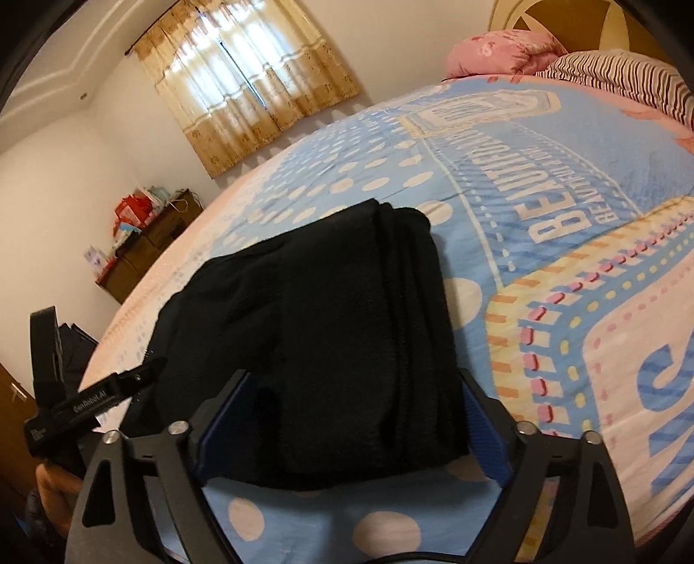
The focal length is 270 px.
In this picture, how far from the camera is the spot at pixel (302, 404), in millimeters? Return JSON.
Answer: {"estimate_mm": 99}
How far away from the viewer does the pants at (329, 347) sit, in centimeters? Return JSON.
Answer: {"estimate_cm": 10.7}
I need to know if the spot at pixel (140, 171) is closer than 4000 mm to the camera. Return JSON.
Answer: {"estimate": true}
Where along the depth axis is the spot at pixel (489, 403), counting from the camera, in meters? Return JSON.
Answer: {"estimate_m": 0.079}
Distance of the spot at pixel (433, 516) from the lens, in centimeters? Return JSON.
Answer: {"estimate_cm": 7.7}
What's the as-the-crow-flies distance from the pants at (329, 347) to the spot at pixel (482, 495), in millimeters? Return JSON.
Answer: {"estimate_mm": 89}
